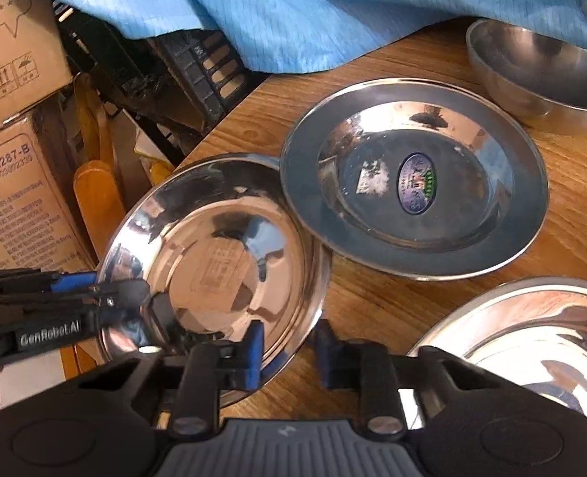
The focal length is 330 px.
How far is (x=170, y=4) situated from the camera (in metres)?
0.199

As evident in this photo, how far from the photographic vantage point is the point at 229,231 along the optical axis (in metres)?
0.218

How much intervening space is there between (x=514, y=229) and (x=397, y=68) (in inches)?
7.40

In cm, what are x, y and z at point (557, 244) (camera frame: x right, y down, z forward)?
(15.3, 0.3, 14.8)

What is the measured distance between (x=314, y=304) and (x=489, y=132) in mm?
157

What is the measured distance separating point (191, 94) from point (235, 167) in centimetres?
14.0

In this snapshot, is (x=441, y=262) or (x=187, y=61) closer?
(x=441, y=262)

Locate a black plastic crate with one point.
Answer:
[211,70]

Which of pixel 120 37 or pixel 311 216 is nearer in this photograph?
pixel 311 216

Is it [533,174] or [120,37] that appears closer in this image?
[533,174]

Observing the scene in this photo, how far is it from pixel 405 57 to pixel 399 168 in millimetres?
145

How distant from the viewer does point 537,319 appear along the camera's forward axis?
11.5 centimetres

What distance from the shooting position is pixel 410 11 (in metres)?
0.247

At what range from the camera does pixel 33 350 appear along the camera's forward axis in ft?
0.334

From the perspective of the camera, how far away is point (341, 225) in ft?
0.563

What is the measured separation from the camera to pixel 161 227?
22.8cm

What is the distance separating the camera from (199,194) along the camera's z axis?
22.8 centimetres

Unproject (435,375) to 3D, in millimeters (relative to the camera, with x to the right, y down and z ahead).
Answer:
(36, 34, 73)
